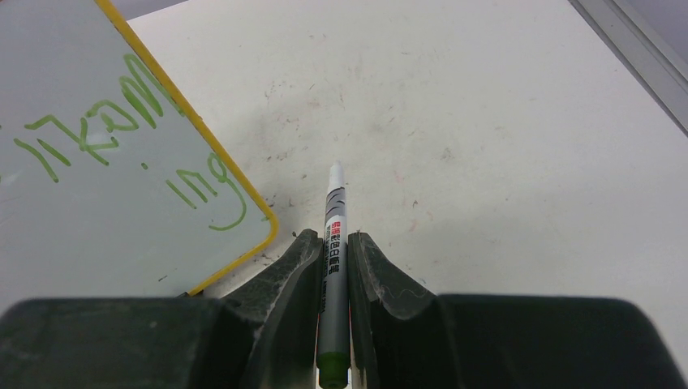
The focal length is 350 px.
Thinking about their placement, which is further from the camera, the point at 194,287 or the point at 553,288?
the point at 194,287

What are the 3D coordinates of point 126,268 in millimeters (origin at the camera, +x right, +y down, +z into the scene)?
(-154, 53, 249)

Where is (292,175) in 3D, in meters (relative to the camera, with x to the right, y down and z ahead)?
(-0.047, -0.018, 0.337)

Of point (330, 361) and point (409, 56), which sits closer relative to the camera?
point (330, 361)

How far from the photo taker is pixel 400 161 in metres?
0.320

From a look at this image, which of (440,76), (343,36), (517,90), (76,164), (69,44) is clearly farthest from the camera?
(343,36)

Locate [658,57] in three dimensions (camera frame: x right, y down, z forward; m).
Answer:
(0.301, -0.130, 0.331)

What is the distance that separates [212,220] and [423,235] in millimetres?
163

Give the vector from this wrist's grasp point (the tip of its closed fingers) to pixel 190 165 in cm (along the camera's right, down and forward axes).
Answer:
(-9.7, -3.7, 8.3)

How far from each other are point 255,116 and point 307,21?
0.514 ft

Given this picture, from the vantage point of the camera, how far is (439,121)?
33.2cm

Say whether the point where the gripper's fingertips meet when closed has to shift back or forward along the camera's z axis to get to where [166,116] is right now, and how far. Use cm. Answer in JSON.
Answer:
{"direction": "forward", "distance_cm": 6.4}

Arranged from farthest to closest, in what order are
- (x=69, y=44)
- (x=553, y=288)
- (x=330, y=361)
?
1. (x=553, y=288)
2. (x=69, y=44)
3. (x=330, y=361)

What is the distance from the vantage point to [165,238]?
0.250 m

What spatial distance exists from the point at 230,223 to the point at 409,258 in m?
0.140

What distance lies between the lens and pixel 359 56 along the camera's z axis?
39.8 cm

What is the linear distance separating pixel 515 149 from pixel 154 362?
1.067ft

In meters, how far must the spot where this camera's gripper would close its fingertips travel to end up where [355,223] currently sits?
0.152

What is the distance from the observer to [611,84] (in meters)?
0.315

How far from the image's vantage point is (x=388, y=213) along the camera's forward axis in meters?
0.299

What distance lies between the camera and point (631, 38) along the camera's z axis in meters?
0.347

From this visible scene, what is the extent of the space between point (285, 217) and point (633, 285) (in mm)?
265

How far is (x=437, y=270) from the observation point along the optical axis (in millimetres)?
269

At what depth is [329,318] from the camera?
0.333 feet

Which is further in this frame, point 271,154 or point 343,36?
point 343,36

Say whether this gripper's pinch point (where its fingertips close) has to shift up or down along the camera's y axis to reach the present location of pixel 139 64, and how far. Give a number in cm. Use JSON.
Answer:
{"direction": "up", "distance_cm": 9.1}

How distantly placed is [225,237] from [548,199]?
25.4 centimetres
